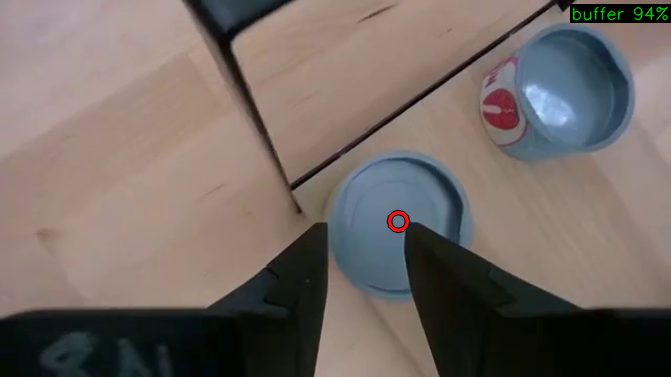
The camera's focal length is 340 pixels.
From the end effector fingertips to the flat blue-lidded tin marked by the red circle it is 3 cm.
